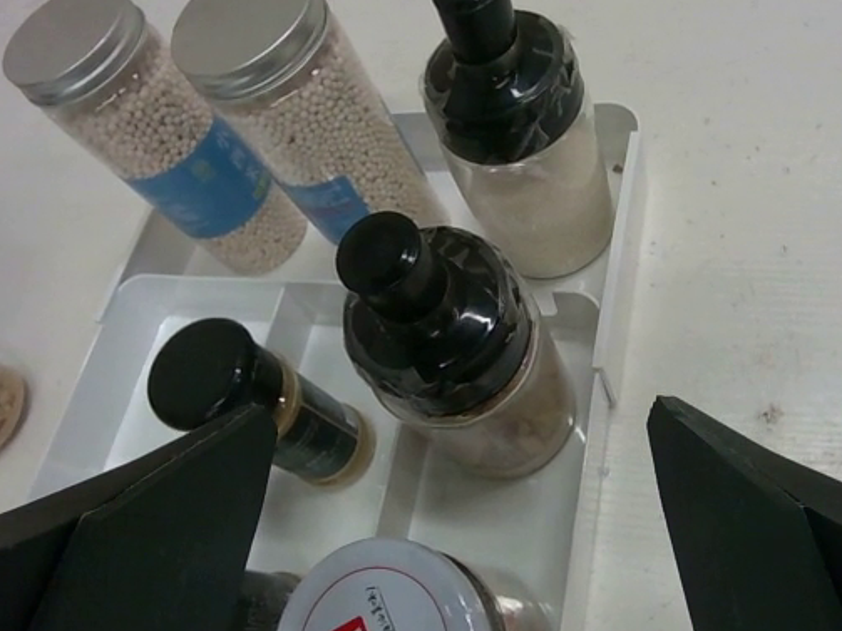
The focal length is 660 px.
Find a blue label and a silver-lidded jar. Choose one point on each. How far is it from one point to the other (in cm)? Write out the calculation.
Blue label: at (213, 191), depth ~ 31.9 cm
Silver-lidded jar: at (261, 44), depth ~ 22.0 cm
Offset across the image ~ 6.4 cm
Depth offset = 31.9 - 22.0 = 9.9 cm
Straight-line distance = sqrt(offset across the image**2 + depth offset**2) = sqrt(6.4**2 + 9.9**2) = 11.8 cm
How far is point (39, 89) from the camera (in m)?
0.26
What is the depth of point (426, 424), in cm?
21.2
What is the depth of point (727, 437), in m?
0.11
